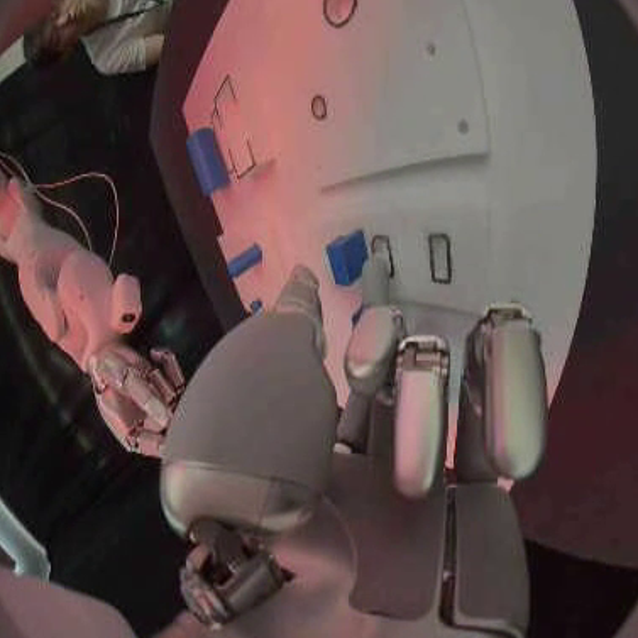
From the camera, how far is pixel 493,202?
8.5 centimetres
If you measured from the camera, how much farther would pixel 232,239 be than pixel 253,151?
12.5 centimetres
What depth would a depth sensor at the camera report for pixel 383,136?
10.3 centimetres
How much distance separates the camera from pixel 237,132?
16.3 centimetres
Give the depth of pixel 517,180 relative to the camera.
7.2 centimetres
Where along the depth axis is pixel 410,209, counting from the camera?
11.4 centimetres
